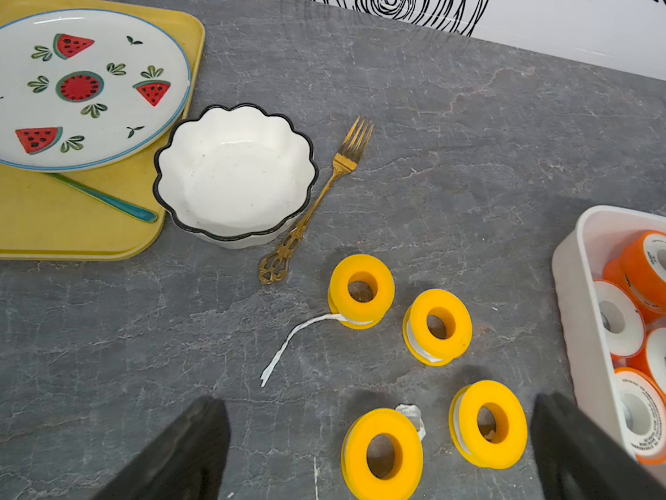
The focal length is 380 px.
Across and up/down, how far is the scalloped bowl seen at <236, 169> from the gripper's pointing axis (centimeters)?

Left by 14.3 cm, down by 6.4 cm.

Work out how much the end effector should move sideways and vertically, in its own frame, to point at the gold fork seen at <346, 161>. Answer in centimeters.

Left by 3.6 cm, down by 7.4 cm.

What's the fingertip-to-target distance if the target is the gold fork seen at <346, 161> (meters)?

0.344 m.

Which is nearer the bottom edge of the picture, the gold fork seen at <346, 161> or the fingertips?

The fingertips.

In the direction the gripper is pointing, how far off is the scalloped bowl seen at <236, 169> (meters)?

0.292 m.

